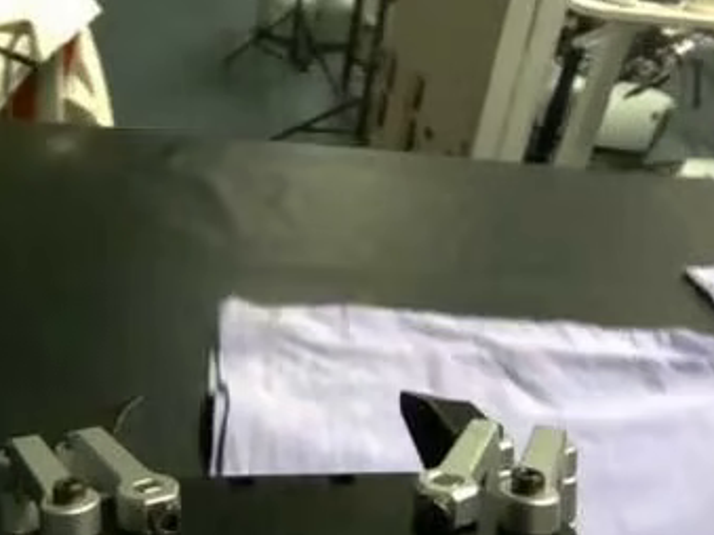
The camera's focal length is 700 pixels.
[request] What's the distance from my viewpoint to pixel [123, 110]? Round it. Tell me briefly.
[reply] 263 cm.
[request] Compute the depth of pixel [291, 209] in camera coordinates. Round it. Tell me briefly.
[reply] Estimated at 51 cm.
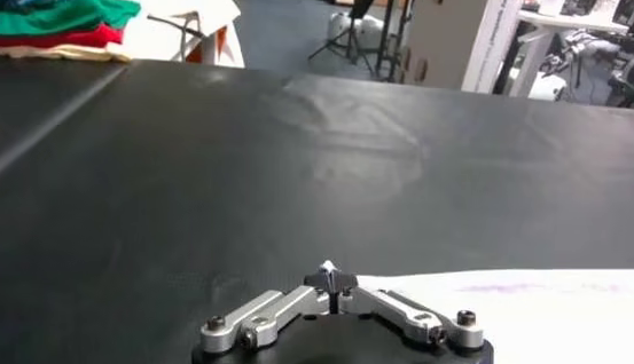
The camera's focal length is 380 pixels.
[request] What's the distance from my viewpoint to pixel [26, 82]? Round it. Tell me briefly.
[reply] 42 cm.
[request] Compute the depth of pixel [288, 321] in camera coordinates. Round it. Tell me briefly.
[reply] Estimated at 18 cm.
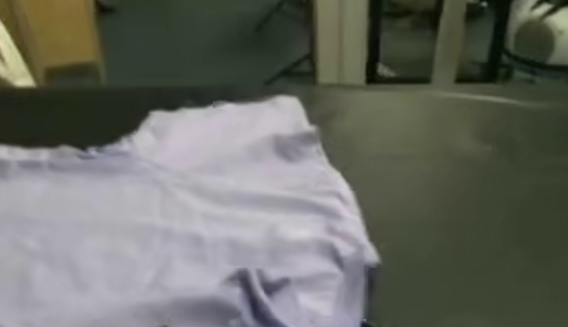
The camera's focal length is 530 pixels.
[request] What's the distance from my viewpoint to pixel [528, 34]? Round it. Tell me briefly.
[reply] 257 cm.
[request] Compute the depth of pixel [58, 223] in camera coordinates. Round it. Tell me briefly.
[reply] Estimated at 38 cm.
